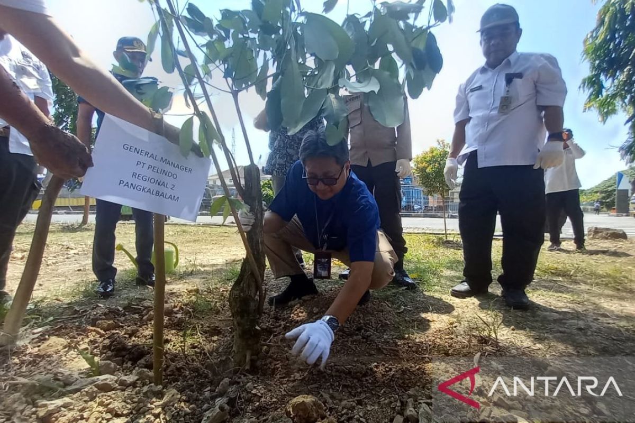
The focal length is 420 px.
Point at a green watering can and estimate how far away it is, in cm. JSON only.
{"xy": [167, 251], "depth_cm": 234.5}
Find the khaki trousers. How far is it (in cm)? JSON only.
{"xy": [300, 241], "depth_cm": 198.1}
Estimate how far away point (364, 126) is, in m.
2.278
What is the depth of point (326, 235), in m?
1.827
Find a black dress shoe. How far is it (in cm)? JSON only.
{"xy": [293, 292], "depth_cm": 192.4}
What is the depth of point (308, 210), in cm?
181.6
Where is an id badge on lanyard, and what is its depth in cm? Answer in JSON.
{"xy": [323, 253], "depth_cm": 181.6}
